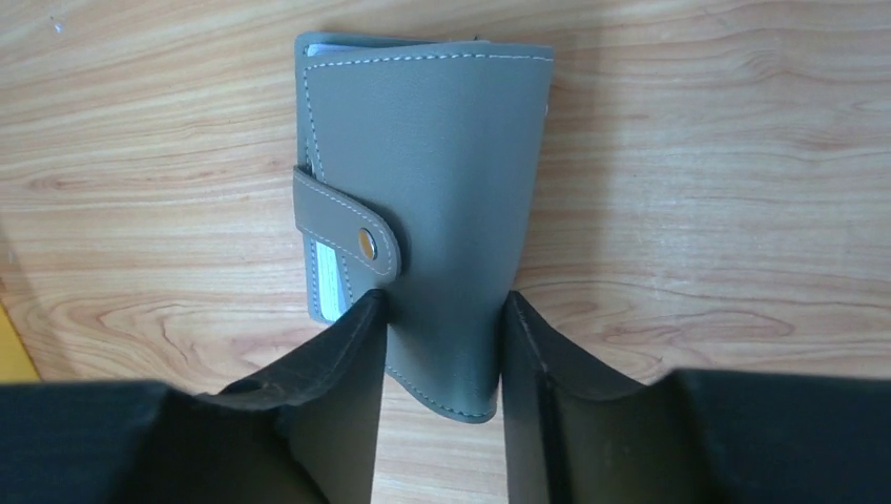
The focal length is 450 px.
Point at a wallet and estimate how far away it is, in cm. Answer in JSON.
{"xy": [421, 110], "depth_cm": 11.3}
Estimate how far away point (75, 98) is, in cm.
18.1
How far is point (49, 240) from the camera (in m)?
0.213
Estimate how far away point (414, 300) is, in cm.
13.3
